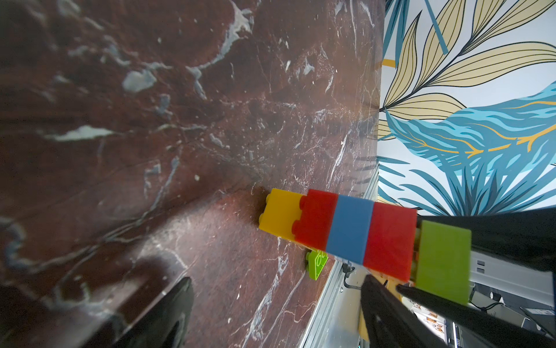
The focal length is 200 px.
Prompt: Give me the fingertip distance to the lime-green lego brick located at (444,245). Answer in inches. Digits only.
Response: 3.2

